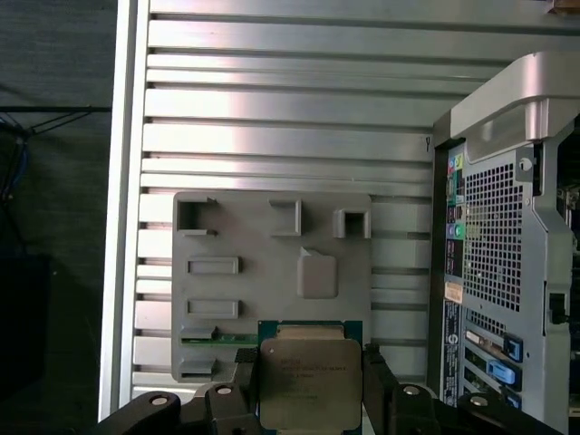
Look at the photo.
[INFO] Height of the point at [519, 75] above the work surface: 16.1 cm.
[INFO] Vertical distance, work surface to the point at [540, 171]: 15.1 cm.
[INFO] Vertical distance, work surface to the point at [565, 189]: 2.2 cm.
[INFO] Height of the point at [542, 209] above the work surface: 15.5 cm.
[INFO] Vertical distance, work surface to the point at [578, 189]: 2.2 cm.
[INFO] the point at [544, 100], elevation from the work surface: 16.6 cm.
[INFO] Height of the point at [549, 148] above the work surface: 15.5 cm.
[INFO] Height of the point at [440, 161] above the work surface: 1.6 cm.
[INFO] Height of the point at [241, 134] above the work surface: 0.0 cm.
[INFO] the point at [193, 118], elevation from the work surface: 0.0 cm.
